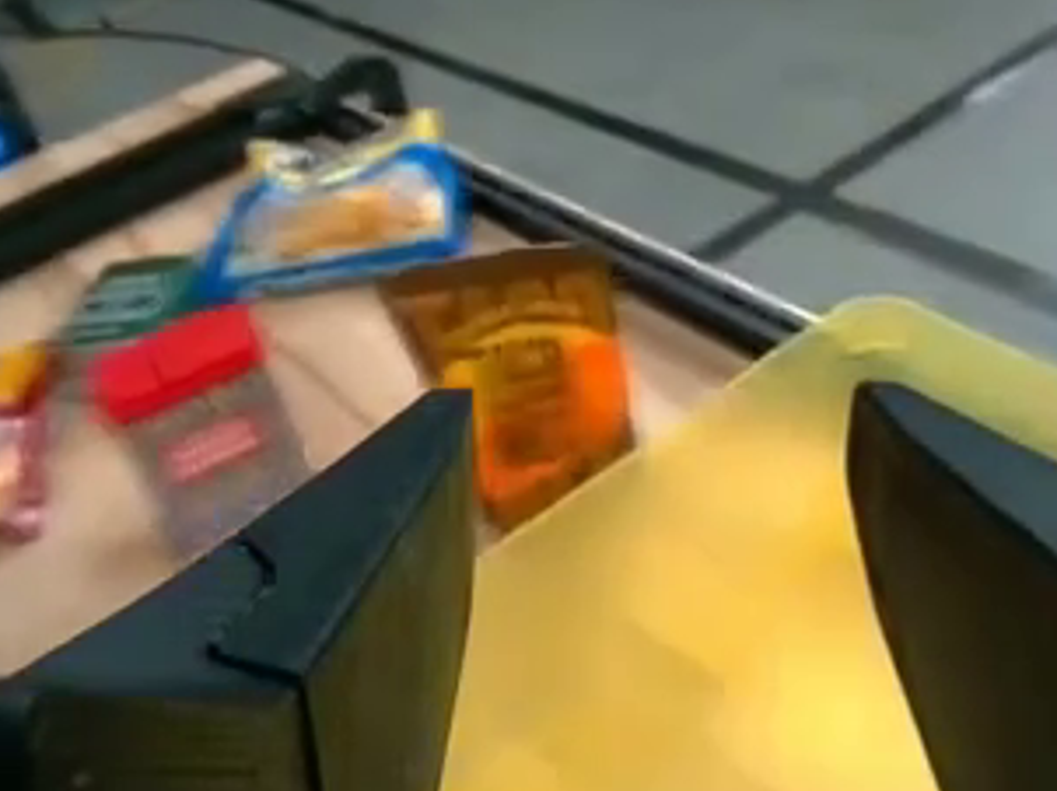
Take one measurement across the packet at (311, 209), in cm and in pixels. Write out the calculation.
True span ≈ 13.5 cm
Endpoints: (223, 225), (461, 182)
Apparent span = sqrt((461 - 223)^2 + (225 - 182)^2) = 242 px
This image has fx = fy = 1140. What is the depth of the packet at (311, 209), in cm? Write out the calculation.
Depth = focal length * true span / apparent span = 1140 * 13.5 / 242 = 63.6 cm
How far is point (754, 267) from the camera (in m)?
2.067
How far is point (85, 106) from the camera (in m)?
3.256
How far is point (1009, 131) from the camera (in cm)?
231.1
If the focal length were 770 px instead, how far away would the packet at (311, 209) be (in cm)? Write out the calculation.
Depth = focal length * true span / apparent span = 770 * 13.5 / 242 = 43.0 cm
